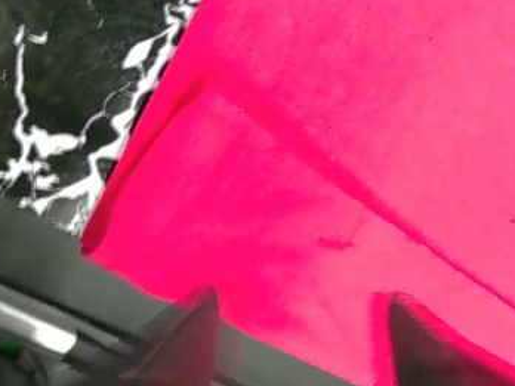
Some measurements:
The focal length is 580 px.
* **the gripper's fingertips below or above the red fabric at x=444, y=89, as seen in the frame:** Below.
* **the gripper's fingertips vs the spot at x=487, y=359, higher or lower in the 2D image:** Higher.
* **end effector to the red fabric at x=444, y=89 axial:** 192 mm.
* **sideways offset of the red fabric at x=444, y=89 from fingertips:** Right: 77 mm.
